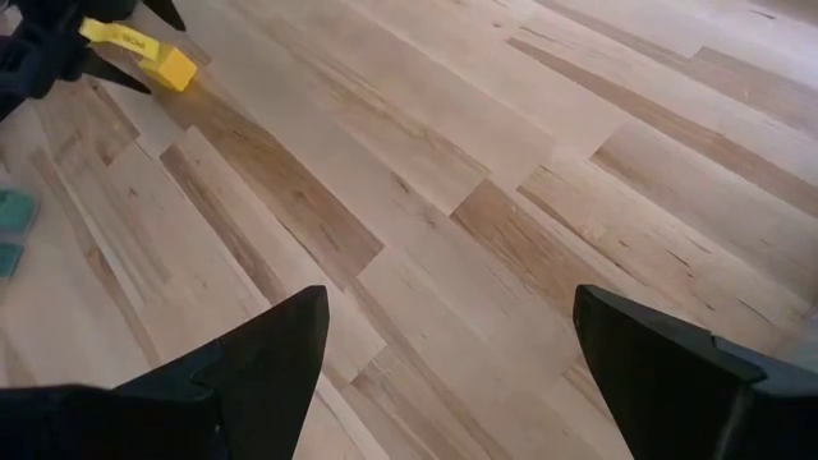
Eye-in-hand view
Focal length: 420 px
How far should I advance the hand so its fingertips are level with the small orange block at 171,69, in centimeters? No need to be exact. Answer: 32cm
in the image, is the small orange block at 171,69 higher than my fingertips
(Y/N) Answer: Y
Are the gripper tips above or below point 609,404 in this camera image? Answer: above
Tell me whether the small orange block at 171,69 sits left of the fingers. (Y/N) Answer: Y
